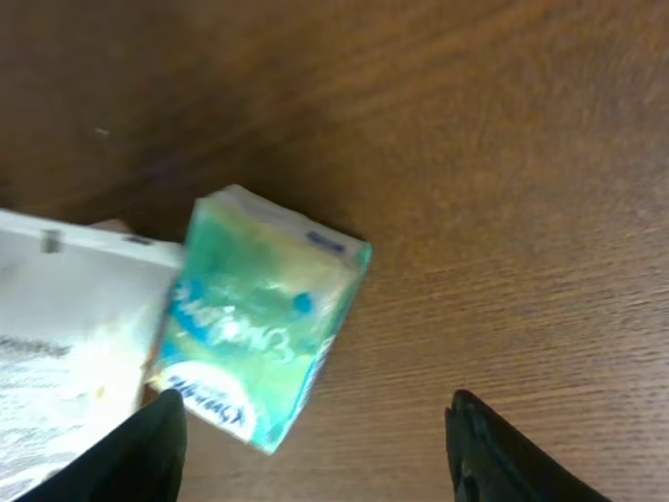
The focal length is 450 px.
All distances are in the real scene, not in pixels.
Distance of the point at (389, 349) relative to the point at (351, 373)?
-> 1.7 centimetres
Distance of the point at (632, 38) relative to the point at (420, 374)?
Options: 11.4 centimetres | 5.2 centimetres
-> 11.4 centimetres
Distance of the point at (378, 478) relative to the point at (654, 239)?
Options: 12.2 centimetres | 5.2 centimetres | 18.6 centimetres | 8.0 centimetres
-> 12.2 centimetres
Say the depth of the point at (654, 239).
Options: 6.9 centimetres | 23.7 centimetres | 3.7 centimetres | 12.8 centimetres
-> 12.8 centimetres
